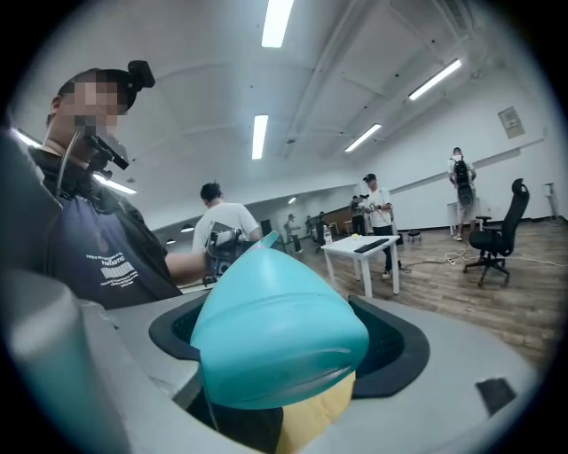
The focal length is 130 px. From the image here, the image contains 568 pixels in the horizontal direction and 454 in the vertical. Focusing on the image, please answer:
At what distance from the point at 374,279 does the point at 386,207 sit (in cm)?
125.8

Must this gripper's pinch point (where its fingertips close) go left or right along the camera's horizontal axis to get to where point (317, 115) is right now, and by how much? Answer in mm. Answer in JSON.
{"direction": "right", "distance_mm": 889}

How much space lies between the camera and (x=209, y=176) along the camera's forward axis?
3740mm

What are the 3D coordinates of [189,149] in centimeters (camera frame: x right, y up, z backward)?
(-253.3, 212.5, -294.9)

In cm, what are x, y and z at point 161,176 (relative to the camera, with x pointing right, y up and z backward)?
(-375.6, 159.3, -322.1)

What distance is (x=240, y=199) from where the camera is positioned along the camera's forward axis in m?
4.10

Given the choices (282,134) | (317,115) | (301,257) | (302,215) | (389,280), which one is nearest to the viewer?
(389,280)

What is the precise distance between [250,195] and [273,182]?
886 mm

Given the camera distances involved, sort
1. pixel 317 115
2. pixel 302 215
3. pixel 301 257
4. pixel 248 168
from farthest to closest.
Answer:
pixel 302 215
pixel 301 257
pixel 248 168
pixel 317 115

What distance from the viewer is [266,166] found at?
417.3cm

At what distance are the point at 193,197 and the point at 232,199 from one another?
124.6 cm

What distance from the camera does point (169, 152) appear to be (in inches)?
108.13

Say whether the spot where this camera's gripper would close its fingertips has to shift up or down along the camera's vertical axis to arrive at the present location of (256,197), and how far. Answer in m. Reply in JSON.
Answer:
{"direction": "up", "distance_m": 1.005}

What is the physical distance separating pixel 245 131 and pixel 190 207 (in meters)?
2.77

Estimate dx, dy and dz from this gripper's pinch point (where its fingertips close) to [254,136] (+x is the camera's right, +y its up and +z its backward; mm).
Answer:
(-507, 1723, -2089)

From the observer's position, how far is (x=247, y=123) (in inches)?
108.41

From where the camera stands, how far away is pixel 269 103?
7.489 feet

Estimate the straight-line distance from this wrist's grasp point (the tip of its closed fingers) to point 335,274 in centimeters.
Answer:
311.8

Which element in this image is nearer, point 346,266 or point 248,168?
point 346,266

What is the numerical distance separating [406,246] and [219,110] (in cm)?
553.8

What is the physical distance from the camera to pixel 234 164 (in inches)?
154.08

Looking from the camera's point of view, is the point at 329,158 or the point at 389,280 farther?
the point at 329,158

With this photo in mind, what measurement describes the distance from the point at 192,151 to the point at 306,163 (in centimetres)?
371.0

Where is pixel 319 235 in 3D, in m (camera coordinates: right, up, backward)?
(1.563, -0.358, -5.402)

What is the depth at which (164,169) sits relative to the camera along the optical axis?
3.10m

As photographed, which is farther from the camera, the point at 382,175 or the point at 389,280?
the point at 382,175

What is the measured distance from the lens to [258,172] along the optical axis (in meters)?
4.14
